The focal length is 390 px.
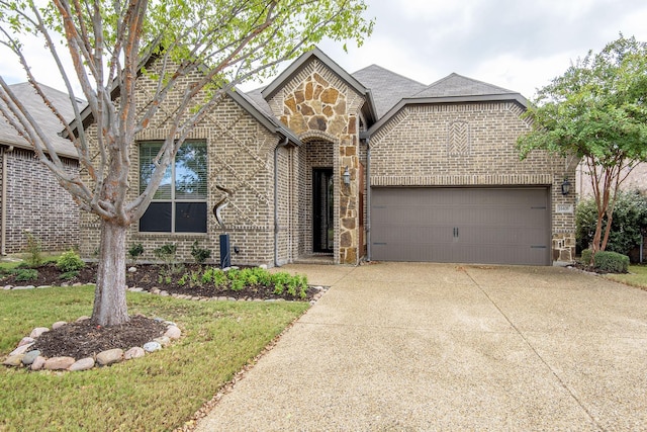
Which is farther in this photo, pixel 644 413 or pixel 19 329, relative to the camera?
pixel 19 329

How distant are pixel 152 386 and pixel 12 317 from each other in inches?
120

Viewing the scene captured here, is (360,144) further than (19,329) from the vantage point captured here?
Yes

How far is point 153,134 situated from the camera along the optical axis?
9250mm

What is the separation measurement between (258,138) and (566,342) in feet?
23.1

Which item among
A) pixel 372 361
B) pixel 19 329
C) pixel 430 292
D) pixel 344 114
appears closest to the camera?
pixel 372 361

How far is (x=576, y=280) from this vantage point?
25.8 feet

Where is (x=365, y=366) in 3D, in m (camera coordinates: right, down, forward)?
(0.36, 1.31, 3.35)

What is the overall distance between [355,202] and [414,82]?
20.6 ft

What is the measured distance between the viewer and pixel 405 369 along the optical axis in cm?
329

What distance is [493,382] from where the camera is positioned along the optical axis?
3037 mm

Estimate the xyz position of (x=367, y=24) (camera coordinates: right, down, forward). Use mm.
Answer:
(620, -2696, 5438)

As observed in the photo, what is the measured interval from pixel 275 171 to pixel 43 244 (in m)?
8.16

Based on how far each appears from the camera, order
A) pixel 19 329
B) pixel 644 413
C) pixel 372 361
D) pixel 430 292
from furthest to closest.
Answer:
pixel 430 292 → pixel 19 329 → pixel 372 361 → pixel 644 413

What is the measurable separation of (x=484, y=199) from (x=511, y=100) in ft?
9.21

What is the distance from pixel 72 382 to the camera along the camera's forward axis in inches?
116

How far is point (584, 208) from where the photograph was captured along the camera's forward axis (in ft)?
38.9

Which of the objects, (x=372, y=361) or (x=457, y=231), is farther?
(x=457, y=231)

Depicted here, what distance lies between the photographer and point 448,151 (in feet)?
35.9

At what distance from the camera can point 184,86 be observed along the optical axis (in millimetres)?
9133

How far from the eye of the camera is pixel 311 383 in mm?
3021

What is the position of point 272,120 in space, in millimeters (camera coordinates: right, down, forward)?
(-1156, -2152, 8727)

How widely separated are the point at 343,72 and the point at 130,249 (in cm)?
678
